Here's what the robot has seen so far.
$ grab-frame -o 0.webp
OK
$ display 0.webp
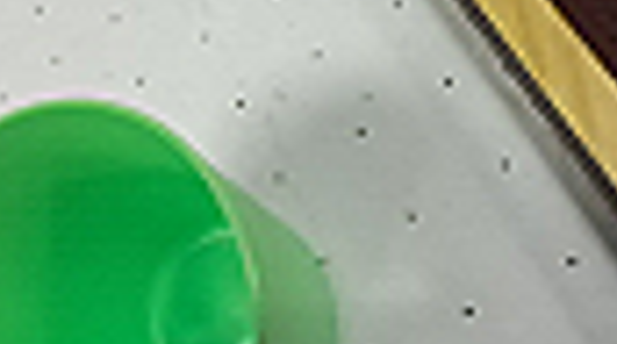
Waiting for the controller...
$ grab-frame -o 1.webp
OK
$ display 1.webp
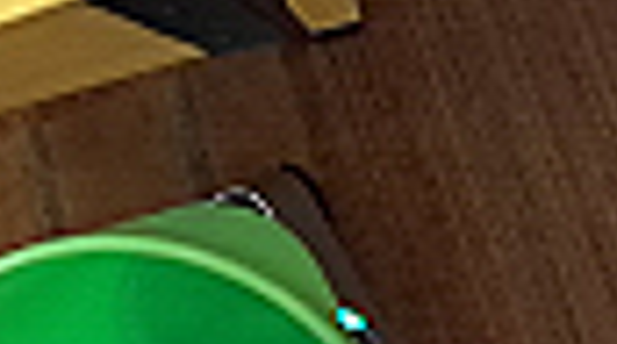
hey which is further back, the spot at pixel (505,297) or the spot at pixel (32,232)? The spot at pixel (32,232).
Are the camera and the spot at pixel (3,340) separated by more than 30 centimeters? No.
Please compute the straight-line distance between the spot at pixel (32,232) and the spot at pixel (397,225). 68 centimeters.
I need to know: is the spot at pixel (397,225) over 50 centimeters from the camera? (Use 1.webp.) Yes.
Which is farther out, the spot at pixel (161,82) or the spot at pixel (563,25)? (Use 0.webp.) The spot at pixel (161,82).
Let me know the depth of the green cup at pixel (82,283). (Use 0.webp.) 16 centimeters.
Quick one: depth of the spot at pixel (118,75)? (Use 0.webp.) 20 centimeters.
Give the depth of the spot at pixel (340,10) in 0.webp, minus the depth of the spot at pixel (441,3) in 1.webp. -78 centimeters.
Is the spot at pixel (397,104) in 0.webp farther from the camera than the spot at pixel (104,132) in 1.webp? No.
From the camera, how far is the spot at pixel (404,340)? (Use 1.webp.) 100 centimeters.
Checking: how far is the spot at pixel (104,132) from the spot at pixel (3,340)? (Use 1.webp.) 102 centimeters.
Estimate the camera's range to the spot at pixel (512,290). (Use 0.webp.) 15 centimeters.
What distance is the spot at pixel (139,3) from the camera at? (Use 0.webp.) 21 centimeters.
